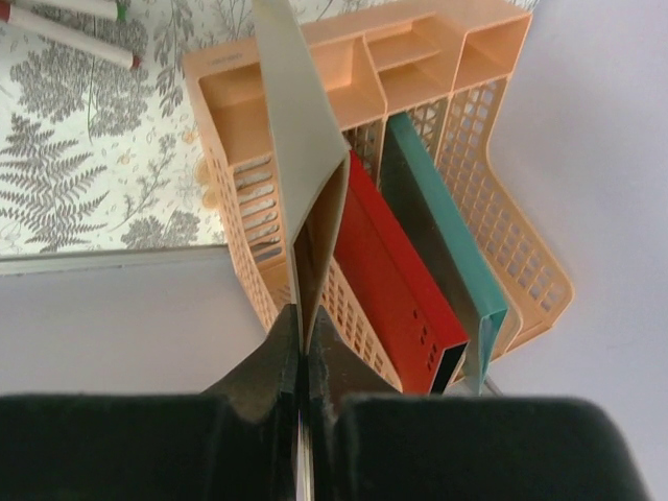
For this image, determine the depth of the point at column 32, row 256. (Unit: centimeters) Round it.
46 centimeters
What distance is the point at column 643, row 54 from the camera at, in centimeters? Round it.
50 centimeters
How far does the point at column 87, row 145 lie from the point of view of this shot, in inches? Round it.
16 inches
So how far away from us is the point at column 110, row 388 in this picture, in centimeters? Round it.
46 centimeters
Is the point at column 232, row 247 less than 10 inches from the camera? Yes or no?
no
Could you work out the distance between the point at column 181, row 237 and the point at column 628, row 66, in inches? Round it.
21 inches
